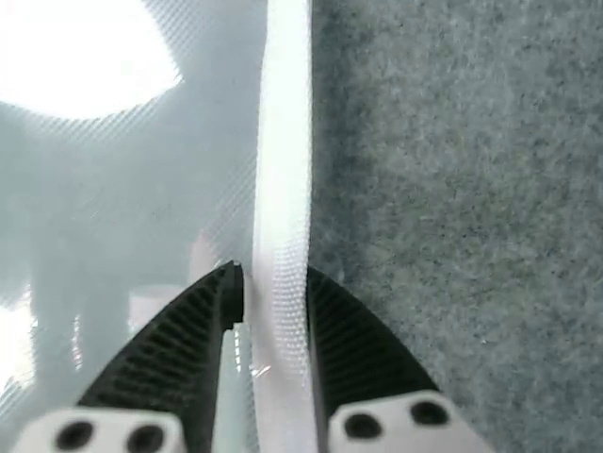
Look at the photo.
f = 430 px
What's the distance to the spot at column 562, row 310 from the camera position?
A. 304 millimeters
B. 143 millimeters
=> B
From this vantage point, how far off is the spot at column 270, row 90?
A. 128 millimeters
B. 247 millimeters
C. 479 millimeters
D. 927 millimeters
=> A
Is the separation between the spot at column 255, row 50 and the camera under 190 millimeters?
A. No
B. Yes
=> B
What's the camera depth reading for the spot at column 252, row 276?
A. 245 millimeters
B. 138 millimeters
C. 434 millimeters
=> B
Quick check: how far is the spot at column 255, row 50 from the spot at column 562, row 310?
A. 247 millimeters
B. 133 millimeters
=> B
